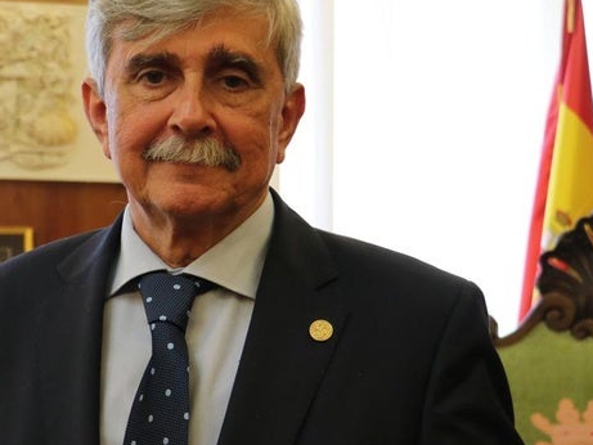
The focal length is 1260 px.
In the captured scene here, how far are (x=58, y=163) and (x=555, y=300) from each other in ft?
6.00

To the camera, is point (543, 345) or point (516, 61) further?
point (516, 61)

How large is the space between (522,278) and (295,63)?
240 cm

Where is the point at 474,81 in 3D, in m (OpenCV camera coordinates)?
(0.57, -0.45, 4.08)

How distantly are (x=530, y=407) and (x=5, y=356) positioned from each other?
1191mm

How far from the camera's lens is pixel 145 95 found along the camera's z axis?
4.85 feet

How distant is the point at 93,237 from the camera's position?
5.51 ft

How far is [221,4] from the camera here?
146 centimetres

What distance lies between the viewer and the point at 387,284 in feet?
4.98

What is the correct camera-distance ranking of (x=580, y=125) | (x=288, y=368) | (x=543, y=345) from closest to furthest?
1. (x=288, y=368)
2. (x=543, y=345)
3. (x=580, y=125)

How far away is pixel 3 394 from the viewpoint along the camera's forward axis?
153cm

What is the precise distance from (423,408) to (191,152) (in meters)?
0.39

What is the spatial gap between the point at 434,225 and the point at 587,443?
170 cm

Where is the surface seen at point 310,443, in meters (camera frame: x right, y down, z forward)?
(0.02, 0.24, 1.39)

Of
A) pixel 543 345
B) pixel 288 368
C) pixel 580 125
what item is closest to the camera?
pixel 288 368

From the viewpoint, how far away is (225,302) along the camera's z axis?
59.9 inches

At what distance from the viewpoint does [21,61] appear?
372 centimetres

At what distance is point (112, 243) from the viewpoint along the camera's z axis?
5.31 feet

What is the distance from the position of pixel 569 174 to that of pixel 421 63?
64cm

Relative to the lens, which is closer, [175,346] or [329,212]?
[175,346]

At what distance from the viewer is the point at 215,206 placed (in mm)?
1470

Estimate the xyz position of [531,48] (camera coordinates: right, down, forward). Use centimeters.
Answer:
(76, -56, 413)

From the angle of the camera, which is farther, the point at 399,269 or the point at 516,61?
the point at 516,61
